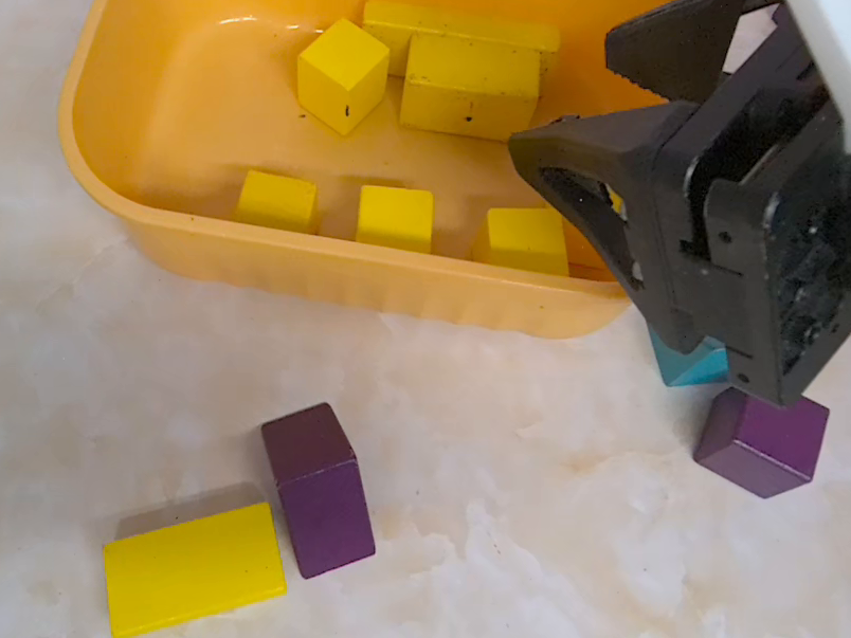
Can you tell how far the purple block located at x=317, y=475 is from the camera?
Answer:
24.6 cm.
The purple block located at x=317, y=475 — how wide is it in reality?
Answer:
2.8 cm.
